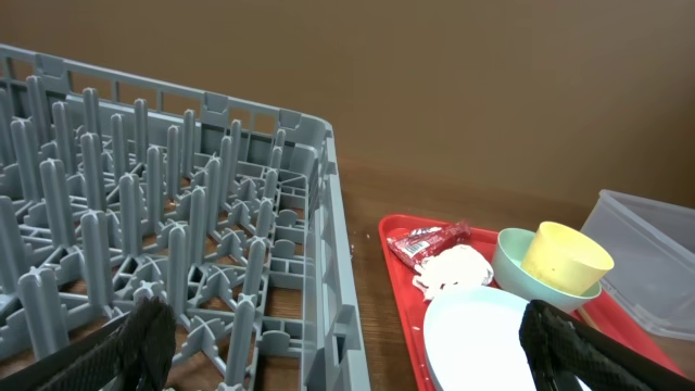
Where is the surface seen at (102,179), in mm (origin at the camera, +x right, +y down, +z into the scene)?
(-219, -15, 311)

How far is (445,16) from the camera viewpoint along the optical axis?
52.9 cm

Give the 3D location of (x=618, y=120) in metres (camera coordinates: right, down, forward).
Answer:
(0.493, -0.139, 0.636)

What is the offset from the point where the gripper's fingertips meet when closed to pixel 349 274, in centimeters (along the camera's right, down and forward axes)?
(0.1, 1.5, 12.5)

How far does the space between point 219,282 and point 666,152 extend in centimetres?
83.7

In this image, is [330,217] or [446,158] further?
[446,158]

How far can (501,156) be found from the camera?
0.663 meters

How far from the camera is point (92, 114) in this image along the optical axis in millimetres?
370

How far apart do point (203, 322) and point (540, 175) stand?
2.188 ft

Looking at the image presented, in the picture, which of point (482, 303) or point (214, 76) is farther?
point (214, 76)

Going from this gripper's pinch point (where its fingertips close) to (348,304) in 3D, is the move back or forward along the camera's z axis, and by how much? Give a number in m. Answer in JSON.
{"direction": "forward", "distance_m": 0.099}

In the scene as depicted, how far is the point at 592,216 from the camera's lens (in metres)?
0.523

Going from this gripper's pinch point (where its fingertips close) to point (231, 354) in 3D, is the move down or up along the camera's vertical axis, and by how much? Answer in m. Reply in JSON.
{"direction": "down", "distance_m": 0.060}

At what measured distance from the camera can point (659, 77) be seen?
59.9 cm

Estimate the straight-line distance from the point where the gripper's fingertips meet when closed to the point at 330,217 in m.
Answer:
0.183

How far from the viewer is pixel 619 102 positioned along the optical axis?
61.8 cm

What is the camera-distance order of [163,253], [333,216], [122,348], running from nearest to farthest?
[122,348] < [333,216] < [163,253]

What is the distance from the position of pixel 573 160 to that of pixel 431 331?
0.550m

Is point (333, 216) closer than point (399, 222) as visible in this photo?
Yes

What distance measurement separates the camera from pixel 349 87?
577 mm

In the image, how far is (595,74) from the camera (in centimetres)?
58.9

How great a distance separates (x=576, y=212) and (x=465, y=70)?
0.381 m

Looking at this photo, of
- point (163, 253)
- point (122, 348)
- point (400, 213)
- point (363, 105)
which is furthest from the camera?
point (363, 105)

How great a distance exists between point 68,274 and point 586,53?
737 millimetres

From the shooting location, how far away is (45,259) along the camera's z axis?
10.80 inches

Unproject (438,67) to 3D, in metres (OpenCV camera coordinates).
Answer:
(0.145, -0.208, 0.569)

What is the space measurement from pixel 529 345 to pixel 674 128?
81.1cm
